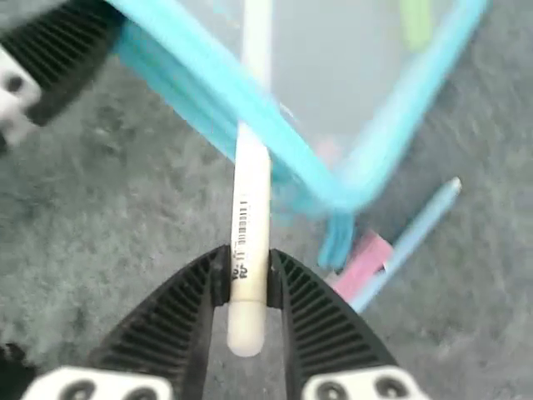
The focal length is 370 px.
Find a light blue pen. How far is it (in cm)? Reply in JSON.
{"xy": [445, 197], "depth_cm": 24.8}
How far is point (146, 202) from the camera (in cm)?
23.2
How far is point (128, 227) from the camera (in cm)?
23.4
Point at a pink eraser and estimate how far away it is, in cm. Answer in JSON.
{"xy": [372, 252], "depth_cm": 23.6}
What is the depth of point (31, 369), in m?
0.241
